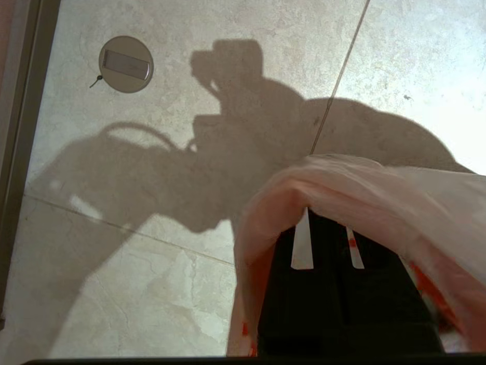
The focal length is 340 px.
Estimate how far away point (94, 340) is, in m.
0.441
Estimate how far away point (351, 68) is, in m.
0.366
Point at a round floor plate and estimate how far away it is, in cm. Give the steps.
Pixel: (126, 60)
Opposite edges: (126, 36), (126, 92)
Span in the image = 92 - 36 = 56 px
Real span ≈ 6.1 cm
Depth = focal length * real span / span in the image = 340 * 6.1 / 56 = 37.0 cm
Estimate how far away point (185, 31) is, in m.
0.365
